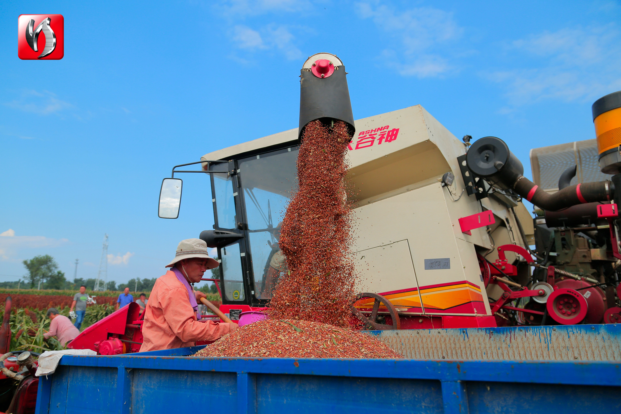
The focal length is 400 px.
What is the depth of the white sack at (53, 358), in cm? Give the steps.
Edges: (35, 376), (93, 351)
Physical size ≈ 36.6 cm
Size in pixels = √((93 − 35)² + (376 − 351)²) = 63 px
Depth = focal length × physical size / size in pixels = 400 × 36.6 / 63 = 232.4 cm
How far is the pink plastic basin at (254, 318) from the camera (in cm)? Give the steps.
Edges: (237, 322), (266, 314)
Physical size ≈ 24.9 cm
Size in pixels = √((266 − 237)² + (322 − 314)²) = 30 px
Depth = focal length × physical size / size in pixels = 400 × 24.9 / 30 = 332.0 cm
